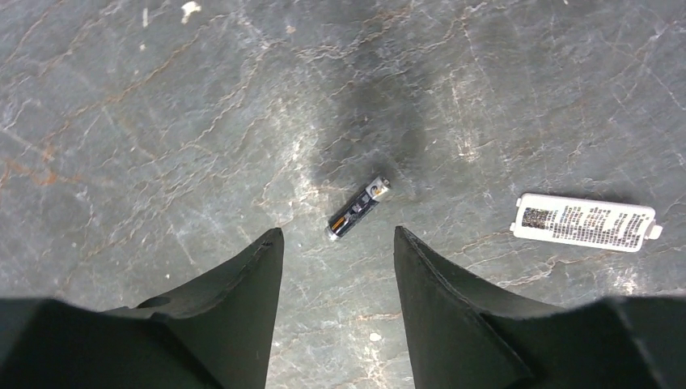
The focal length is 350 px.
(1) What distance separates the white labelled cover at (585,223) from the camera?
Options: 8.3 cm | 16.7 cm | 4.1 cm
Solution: 16.7 cm
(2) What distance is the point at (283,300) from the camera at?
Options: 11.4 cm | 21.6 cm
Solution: 21.6 cm
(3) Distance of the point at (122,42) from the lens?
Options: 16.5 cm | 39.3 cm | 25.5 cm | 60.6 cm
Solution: 16.5 cm
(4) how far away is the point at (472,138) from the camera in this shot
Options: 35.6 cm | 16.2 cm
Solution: 16.2 cm
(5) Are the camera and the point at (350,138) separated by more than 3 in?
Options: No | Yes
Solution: Yes
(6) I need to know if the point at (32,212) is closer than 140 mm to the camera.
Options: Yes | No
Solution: No
